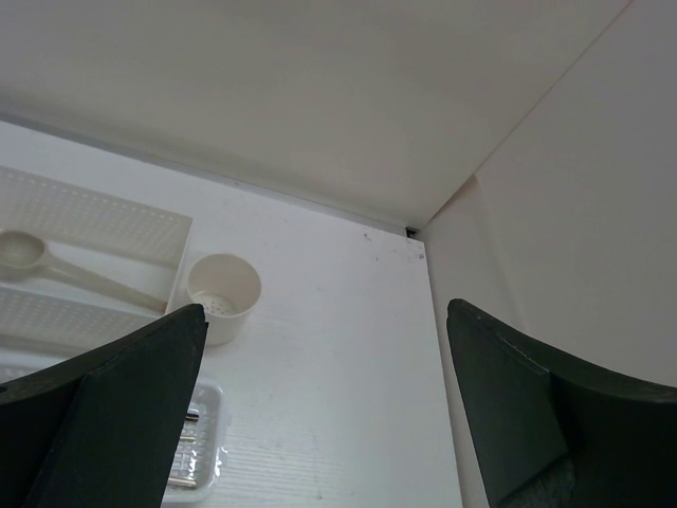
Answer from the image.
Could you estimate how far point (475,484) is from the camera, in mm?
Somewhere near 484 mm.
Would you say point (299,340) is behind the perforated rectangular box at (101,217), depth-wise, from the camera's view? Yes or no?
yes
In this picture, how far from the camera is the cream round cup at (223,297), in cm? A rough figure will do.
48 cm, roughly.
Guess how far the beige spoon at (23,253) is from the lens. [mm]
It's about 420 mm away.
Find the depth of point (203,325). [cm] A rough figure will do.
Its depth is about 15 cm.
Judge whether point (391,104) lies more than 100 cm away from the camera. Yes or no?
no
